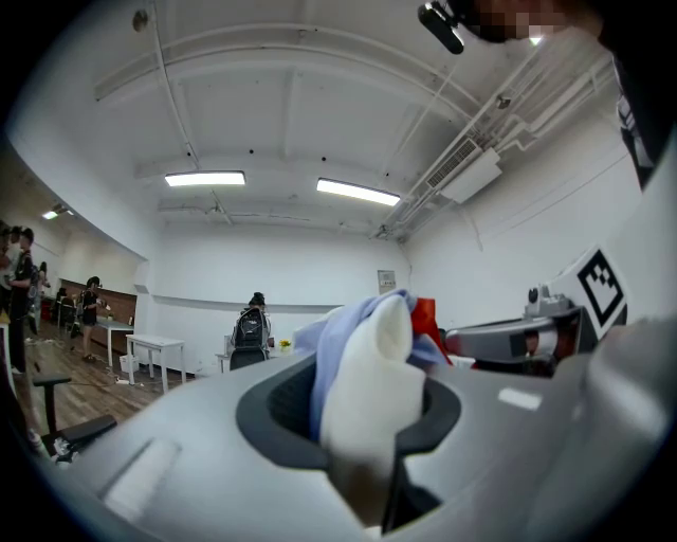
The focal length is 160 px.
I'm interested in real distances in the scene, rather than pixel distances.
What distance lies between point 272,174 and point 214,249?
183.3 centimetres

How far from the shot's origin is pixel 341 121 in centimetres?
155.7

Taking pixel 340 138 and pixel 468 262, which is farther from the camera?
pixel 468 262

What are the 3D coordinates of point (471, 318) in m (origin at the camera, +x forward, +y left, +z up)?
(2.093, -2.055, -0.771)

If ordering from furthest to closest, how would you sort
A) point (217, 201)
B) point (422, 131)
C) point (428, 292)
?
point (428, 292) → point (217, 201) → point (422, 131)

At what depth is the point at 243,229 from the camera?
113.24 inches

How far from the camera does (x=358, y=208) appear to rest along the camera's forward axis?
3064 mm

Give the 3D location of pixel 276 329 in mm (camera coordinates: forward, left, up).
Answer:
(2627, 1179, -1067)

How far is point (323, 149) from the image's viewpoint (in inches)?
76.21

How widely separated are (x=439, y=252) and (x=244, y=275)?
3724mm

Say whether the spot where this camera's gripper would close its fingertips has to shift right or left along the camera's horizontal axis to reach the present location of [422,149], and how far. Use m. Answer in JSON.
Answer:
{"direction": "right", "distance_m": 1.169}

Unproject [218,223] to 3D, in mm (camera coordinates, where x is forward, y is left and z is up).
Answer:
(2735, 2562, 953)

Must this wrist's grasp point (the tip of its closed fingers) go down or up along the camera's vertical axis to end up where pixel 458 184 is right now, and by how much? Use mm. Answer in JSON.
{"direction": "up", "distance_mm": 1254}

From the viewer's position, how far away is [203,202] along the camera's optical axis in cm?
236.3

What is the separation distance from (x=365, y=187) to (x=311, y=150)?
962 millimetres

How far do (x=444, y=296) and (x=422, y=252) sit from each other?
108.7cm

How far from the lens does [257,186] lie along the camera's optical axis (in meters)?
2.344

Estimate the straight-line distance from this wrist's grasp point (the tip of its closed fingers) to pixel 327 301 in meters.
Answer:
2.930

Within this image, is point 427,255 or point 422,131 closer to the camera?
point 422,131

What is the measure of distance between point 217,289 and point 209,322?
614 mm

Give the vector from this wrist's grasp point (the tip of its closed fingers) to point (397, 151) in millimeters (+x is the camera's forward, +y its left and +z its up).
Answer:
(1694, -726, 1651)

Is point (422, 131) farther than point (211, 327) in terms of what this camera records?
No

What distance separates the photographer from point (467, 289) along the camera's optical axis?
222.7 cm

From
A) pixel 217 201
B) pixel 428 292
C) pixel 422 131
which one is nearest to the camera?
pixel 422 131

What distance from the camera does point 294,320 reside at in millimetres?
2761

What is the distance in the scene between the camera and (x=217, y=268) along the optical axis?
2.542 m

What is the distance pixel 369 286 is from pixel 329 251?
1.105 m
